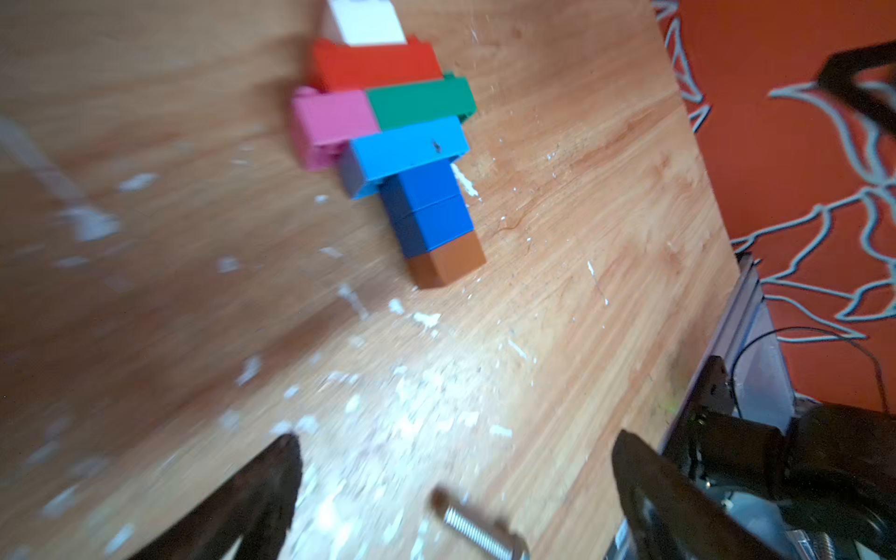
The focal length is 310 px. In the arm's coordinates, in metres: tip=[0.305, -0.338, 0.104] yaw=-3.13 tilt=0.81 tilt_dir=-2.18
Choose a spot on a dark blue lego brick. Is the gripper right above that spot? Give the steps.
Dark blue lego brick: at (440, 222)
Going straight down, the gripper lands at: (370, 396)
Offset right in the image ~ 0.024 m
Offset up in the image ~ 0.085 m
Image right, in the arm's axes = (cos(yaw), sin(yaw)) = (cos(-3.13), sin(-3.13)) = (-1.000, -0.012)
Image up, in the arm's axes = (-sin(yaw), cos(yaw)) = (0.012, -1.000)
Move = offset right * image right + offset up * image up = 0.024 * (-1.000, -0.012) + 0.085 * (0.012, -1.000) = (-0.023, -0.085) m
New position = tip + move = (0.305, -0.338) + (-0.023, -0.085) = (0.282, -0.423) m
Distance to move = sqrt((-0.023)**2 + (-0.085)**2) = 0.088 m
Lined up (within 0.02 m)? 0.088 >= 0.02, so no
